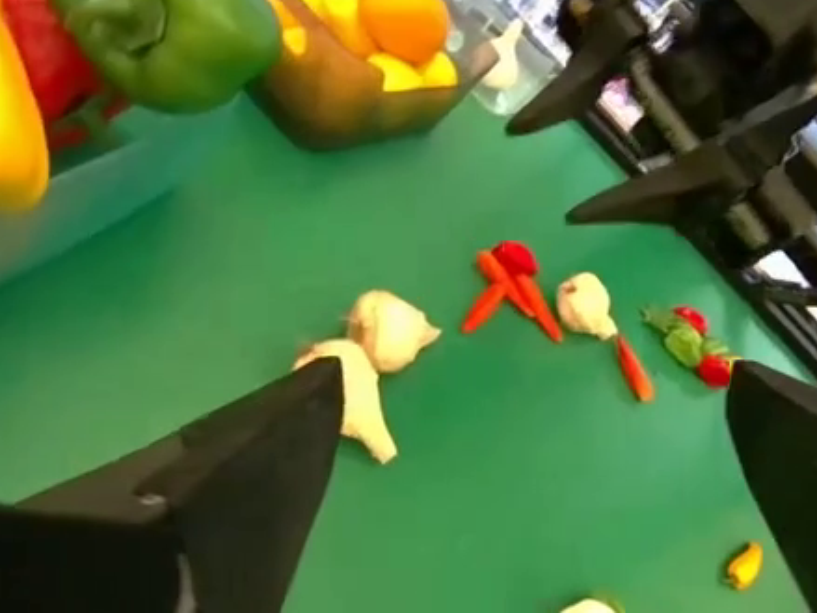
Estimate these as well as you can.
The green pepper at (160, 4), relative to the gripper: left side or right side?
Left, that's it.
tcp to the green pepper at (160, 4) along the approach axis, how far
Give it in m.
It's 0.136 m.
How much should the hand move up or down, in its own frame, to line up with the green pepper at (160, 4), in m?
Approximately 0.076 m up.
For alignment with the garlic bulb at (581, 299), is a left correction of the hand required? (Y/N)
N
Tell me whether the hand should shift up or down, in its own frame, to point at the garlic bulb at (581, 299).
Move down.
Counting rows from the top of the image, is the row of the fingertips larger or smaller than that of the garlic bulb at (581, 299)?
The row number is larger for the fingertips.
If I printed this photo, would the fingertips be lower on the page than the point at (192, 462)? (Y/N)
N.
